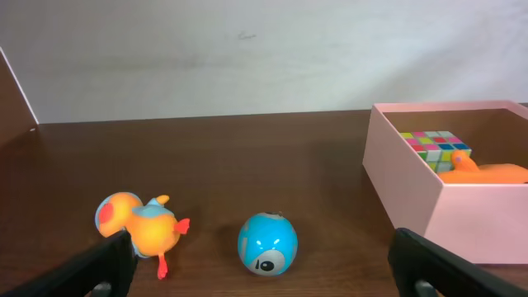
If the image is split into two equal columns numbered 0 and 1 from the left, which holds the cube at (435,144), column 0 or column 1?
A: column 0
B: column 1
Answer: B
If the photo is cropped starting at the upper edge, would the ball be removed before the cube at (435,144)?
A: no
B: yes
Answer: A
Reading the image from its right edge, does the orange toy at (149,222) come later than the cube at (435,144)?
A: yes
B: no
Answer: A
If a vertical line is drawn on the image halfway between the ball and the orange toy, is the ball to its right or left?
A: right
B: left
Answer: A
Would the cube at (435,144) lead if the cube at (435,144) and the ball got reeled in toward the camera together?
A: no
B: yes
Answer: A
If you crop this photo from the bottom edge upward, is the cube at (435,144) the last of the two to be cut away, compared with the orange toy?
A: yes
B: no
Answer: A
